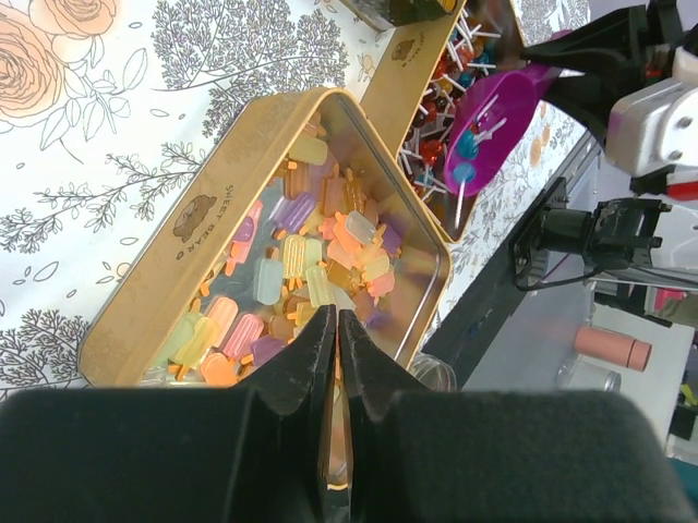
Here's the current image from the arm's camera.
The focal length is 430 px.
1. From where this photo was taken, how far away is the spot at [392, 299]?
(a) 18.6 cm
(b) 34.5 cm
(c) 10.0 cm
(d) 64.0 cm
b
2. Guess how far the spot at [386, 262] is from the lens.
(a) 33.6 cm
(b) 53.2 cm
a
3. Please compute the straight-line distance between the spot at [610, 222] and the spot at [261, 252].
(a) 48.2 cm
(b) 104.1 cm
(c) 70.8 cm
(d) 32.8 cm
a
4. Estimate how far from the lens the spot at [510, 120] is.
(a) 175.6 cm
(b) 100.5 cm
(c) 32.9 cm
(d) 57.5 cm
c
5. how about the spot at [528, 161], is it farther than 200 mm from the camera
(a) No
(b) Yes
b
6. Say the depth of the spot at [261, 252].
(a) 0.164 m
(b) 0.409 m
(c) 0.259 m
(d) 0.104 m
c
